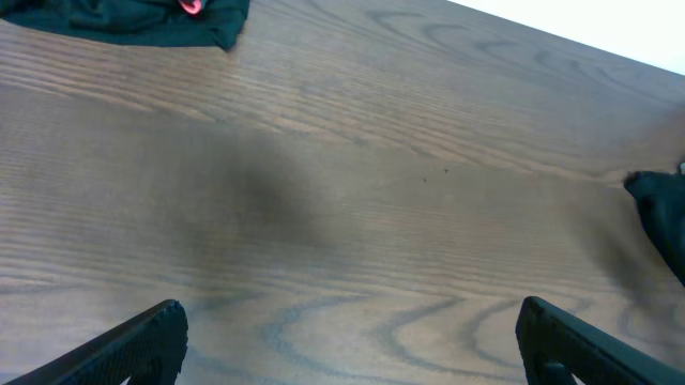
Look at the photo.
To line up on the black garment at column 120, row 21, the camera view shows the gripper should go up.
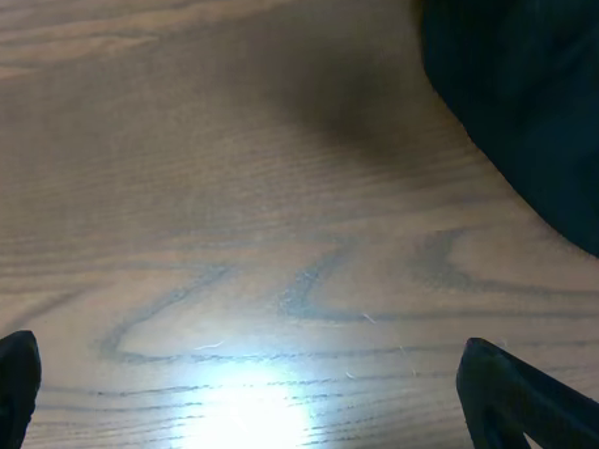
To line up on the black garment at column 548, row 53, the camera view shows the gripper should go up.
